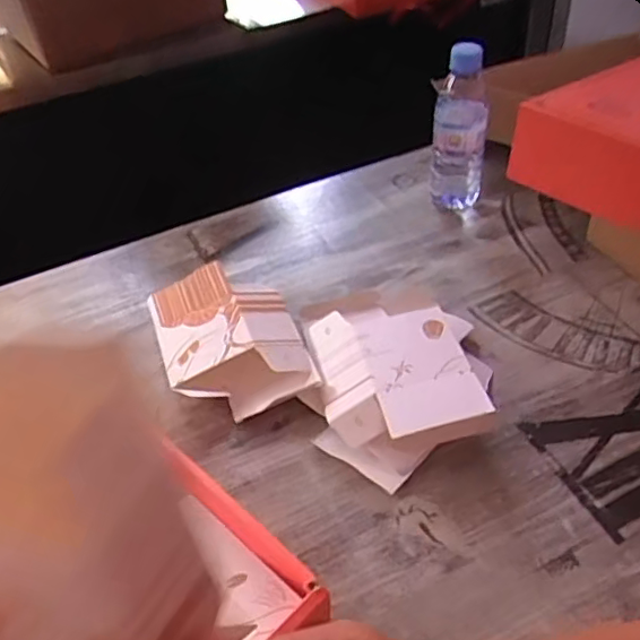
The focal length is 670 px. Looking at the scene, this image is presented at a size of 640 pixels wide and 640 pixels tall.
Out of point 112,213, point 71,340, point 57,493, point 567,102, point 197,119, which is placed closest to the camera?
point 57,493

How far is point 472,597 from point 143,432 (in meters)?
0.33

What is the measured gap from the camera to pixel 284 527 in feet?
1.72

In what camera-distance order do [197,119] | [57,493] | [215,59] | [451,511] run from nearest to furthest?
[57,493]
[451,511]
[215,59]
[197,119]

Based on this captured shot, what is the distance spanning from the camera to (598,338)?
0.64 meters

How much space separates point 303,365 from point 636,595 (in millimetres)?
312

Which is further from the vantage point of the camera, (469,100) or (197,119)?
(197,119)

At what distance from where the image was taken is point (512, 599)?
0.47 metres

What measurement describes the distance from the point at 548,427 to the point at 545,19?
2.994 ft

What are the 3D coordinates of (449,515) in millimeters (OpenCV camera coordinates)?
(100, 150, 519)

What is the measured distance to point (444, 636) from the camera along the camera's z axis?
45.2 cm

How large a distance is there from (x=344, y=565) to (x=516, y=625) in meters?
0.12

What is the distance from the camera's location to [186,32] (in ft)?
3.37

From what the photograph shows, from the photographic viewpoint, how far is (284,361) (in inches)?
23.98

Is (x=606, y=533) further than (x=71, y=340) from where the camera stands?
No

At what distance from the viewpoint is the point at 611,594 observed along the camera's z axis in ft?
1.53

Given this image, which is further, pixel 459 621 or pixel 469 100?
pixel 469 100

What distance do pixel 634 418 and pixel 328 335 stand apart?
275 millimetres

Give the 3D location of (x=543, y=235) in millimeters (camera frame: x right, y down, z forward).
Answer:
(251, -95, 757)

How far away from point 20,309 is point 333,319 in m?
0.34

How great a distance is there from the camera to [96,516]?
227 mm

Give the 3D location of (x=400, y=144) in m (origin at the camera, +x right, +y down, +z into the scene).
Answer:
(0.166, -0.362, 1.385)

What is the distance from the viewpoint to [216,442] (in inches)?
23.54
